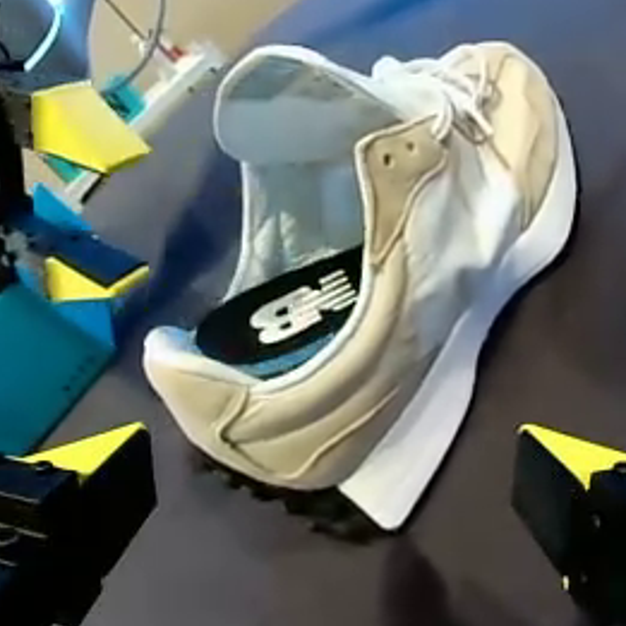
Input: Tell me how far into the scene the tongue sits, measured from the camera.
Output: 7.8 inches.
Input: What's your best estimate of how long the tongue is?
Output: 3.0 inches.
